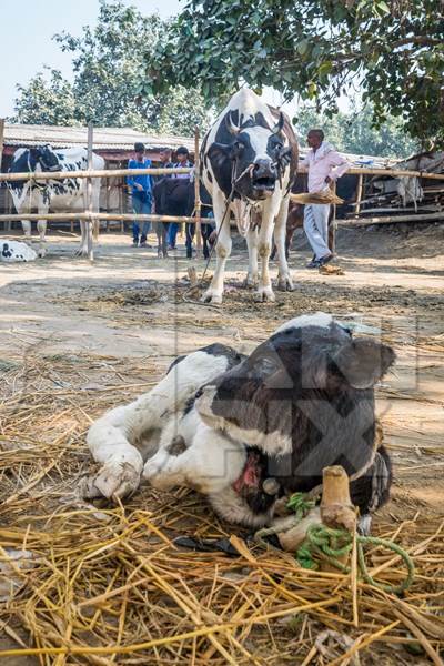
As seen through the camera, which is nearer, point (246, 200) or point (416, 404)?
point (416, 404)

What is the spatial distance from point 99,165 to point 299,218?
6.48 m

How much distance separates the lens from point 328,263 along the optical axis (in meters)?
12.4

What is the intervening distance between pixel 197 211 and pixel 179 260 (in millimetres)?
1199

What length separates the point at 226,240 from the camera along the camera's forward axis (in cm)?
745

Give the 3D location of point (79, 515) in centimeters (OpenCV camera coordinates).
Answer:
(-47, 60, 217)

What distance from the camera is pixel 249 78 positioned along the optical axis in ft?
26.9

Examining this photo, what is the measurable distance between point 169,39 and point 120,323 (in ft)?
17.9

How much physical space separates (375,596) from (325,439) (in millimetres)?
441

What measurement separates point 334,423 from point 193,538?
22.1 inches

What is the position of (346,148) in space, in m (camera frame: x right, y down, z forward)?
(11.85, -17.54, 62.12)

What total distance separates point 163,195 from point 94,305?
7454 millimetres

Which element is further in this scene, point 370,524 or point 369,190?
point 369,190

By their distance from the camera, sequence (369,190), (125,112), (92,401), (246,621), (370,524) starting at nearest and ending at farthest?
(246,621) < (370,524) < (92,401) < (369,190) < (125,112)

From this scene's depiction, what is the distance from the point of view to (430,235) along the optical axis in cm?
1480

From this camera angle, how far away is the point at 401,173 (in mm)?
14016

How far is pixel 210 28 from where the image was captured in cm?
868

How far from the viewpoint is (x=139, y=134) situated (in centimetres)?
2425

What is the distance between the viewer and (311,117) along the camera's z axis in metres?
74.3

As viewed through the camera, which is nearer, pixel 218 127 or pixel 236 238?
pixel 218 127

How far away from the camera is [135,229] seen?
1717cm

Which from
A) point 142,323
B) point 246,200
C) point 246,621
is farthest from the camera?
point 246,200

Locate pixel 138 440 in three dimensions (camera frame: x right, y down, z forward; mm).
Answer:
(-347, 443, 2709)
